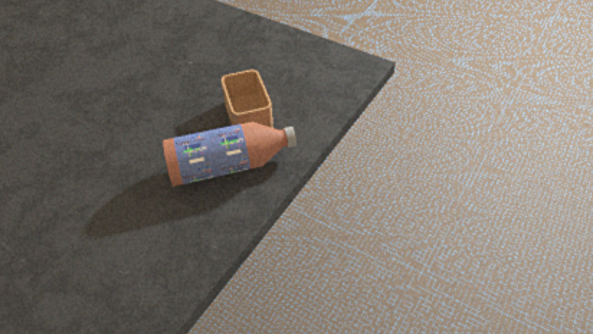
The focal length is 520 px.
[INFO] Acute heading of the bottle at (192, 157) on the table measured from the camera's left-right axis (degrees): 16°
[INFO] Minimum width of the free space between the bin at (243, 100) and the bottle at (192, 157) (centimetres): 2 cm
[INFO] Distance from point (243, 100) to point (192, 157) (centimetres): 20 cm
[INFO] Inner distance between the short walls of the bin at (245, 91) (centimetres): 10 cm
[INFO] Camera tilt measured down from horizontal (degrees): 49°
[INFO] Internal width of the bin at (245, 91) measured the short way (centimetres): 6 cm
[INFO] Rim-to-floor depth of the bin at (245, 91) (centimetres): 5 cm
